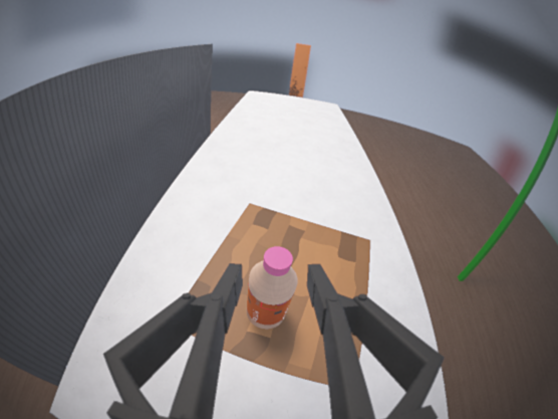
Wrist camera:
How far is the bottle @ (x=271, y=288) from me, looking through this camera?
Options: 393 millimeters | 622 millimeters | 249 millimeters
249 millimeters
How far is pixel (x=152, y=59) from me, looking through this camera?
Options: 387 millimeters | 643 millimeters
643 millimeters
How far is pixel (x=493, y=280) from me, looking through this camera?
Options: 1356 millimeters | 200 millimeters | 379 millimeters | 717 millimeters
1356 millimeters
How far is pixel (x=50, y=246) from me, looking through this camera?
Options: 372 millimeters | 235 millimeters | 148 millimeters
372 millimeters
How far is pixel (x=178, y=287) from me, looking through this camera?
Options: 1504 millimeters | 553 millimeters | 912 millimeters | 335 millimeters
335 millimeters
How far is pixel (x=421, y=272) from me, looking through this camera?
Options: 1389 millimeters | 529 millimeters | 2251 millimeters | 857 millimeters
1389 millimeters
